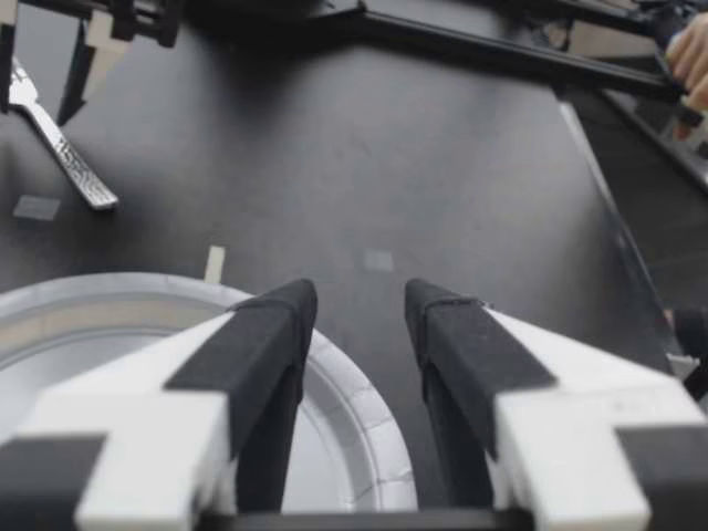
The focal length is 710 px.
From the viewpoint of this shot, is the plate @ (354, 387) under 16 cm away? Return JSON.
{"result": false}

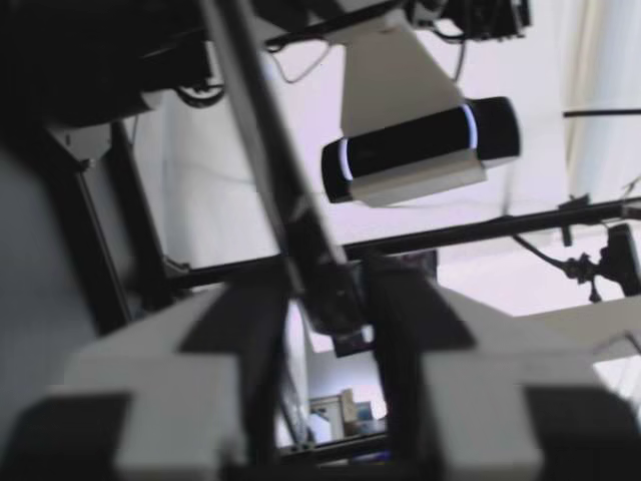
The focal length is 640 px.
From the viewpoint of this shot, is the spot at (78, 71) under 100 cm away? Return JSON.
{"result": true}

